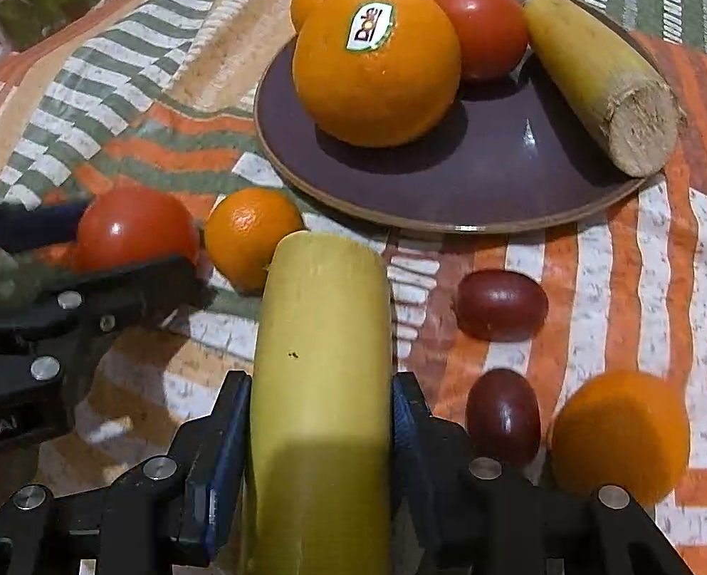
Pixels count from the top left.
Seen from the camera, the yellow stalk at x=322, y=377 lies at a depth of 9.7 centimetres.
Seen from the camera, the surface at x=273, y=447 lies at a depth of 9.0 centimetres.
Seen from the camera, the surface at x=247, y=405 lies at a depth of 10.2 centimetres.
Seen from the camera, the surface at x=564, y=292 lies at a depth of 12.5 centimetres.
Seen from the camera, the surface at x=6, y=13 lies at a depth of 92.3 centimetres.
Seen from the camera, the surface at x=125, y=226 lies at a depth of 12.8 centimetres.
